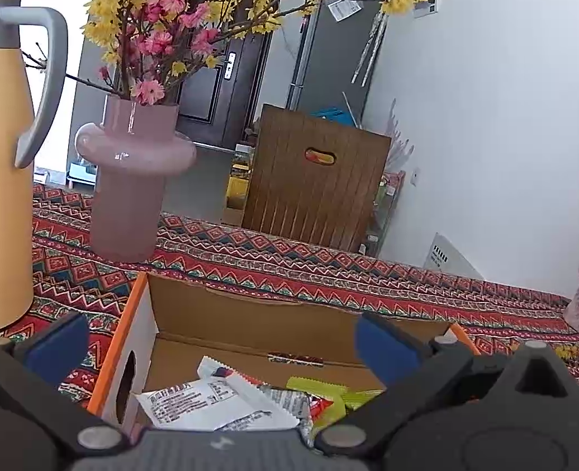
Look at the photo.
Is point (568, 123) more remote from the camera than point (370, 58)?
No
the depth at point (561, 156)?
3.2 feet
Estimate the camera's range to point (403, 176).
6.9 feet
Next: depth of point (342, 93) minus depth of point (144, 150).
8.3 feet
